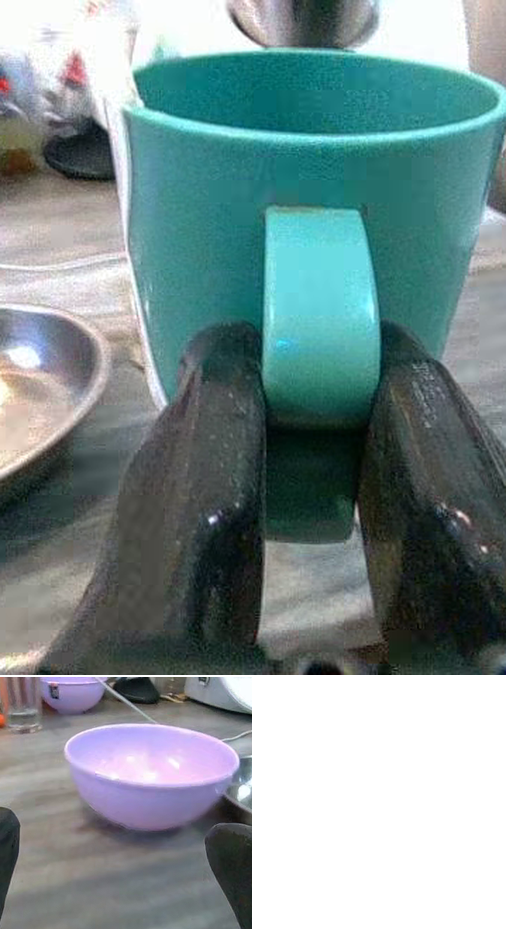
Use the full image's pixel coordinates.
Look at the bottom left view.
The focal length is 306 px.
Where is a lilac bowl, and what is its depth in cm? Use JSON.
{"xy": [152, 773], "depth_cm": 30.7}
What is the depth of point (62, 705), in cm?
57.3
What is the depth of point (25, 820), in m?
0.272
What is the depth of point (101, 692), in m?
0.595
